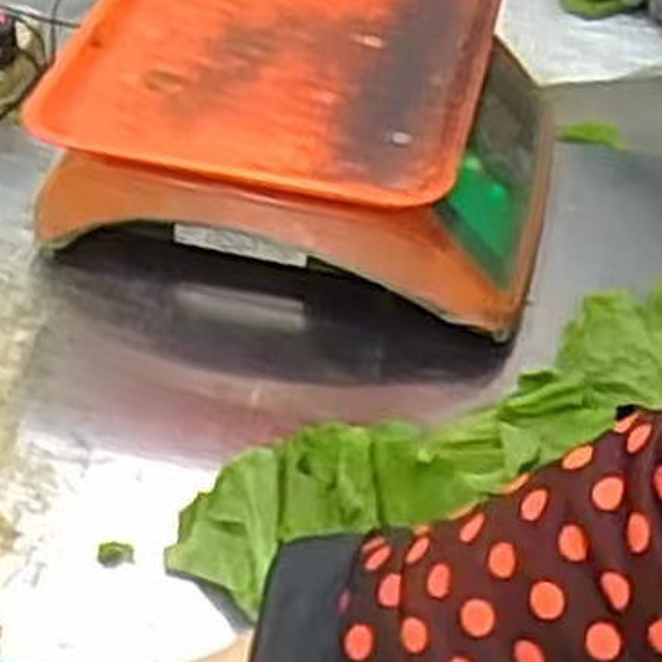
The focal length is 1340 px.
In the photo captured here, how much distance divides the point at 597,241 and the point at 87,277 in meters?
0.338

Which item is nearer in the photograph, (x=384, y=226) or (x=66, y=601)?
(x=66, y=601)

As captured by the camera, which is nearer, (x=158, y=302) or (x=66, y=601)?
(x=66, y=601)

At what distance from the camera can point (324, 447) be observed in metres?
0.565

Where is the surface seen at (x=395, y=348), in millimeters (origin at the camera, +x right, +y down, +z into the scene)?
(37, 10, 764)

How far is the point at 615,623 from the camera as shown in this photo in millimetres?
362

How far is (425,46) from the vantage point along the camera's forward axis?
2.535ft

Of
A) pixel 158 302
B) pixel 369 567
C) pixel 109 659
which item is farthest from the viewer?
pixel 158 302

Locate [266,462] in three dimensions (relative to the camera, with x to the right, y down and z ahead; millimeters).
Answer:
(-28, 58, 592)

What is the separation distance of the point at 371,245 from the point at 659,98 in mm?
317

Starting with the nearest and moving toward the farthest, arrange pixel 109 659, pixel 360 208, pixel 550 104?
pixel 109 659 < pixel 360 208 < pixel 550 104

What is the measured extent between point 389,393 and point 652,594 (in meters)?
0.430

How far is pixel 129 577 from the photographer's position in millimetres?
650

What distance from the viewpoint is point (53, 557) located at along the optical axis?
650 mm

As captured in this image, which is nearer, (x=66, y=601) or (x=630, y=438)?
(x=630, y=438)

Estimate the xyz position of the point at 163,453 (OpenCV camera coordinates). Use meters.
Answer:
(-0.091, 0.066, 0.730)

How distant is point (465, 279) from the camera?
28.84 inches

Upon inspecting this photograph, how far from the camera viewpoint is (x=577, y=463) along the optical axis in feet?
1.251

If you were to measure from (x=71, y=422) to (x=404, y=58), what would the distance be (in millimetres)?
279

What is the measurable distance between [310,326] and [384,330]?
0.046 m

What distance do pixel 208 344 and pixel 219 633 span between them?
0.690 ft

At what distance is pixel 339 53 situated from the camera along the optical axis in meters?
0.770

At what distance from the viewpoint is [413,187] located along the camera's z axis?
682 millimetres
